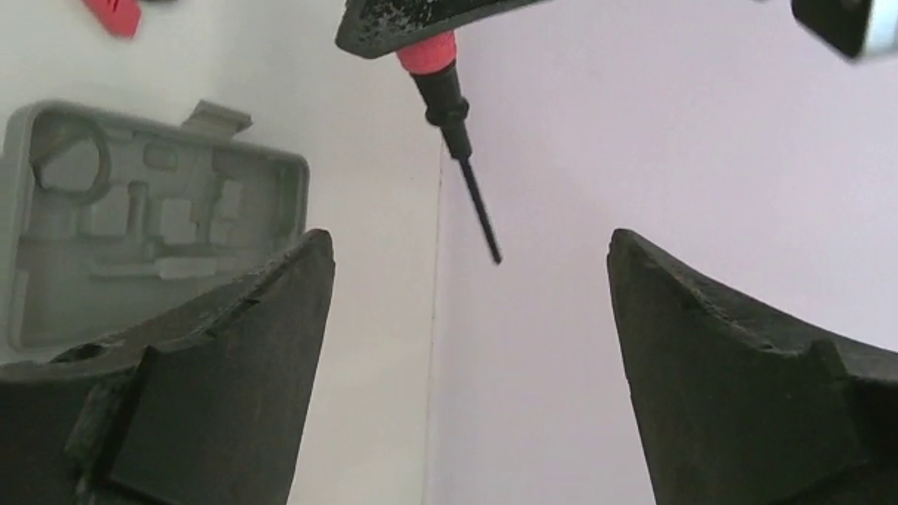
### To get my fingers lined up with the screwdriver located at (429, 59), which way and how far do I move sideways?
1.3cm left

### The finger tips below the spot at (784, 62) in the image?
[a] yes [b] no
a

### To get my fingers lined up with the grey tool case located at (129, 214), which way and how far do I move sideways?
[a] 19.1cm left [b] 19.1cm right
a

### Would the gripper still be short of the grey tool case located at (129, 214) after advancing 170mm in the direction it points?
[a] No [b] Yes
a

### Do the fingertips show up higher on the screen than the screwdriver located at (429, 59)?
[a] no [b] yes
a

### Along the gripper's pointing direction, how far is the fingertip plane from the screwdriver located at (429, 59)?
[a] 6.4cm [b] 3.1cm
a

